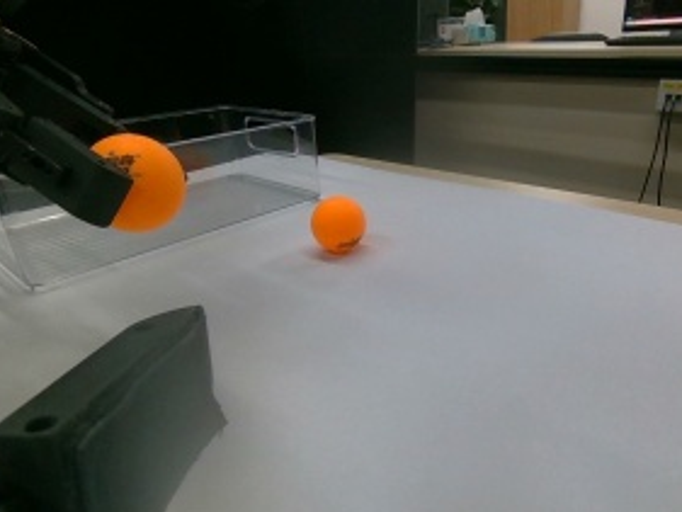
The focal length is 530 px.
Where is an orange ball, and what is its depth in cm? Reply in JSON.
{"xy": [154, 200], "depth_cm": 20.5}
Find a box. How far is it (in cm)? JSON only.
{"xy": [243, 149], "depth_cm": 42.2}
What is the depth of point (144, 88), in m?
0.816
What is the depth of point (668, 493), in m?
0.181
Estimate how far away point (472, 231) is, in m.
0.409
